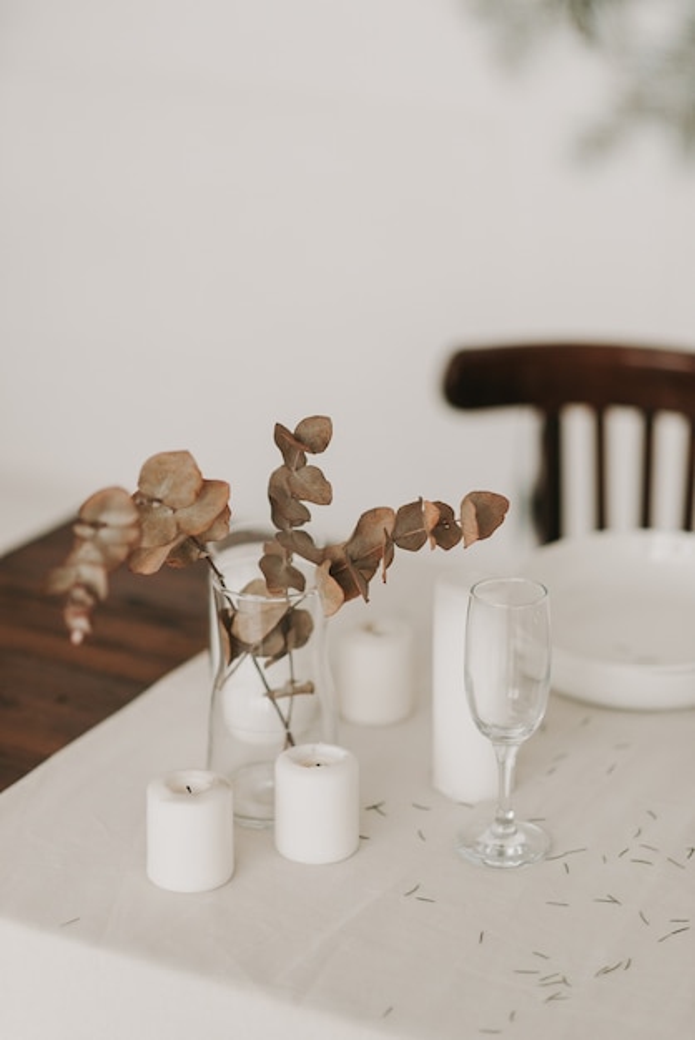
Could you estimate how far point <674, 620> is from the camera? Roughly is fine. Tell me briefly. Answer: About 2.0 metres.
Ranking the clear glass vase at <265, 680> and point <49, 544> by distance from the camera, which comes out farther? Tell me briefly. Answer: My answer is point <49, 544>.
Checking: how far is the champagne flute at <507, 701> from the dried eucalyptus branch at <203, 522>? Roughly is fine. Tell me briefly. Answer: Estimated: 0.2 metres.
Does the champagne flute at <507, 701> lie beyond 2.4 metres of the camera? Answer: no
What is the true 3D distance from point <49, 544> to the clear glass vase at <265, 680>? Roughly is fine. Tell me briefly. Answer: The distance is about 0.6 metres.
how far apart the glass stem of flute at <506, 788> and the white pillar candle at <453, 708>
Roughly is fine. Tell me briefly. Answer: Estimated: 0.1 metres.
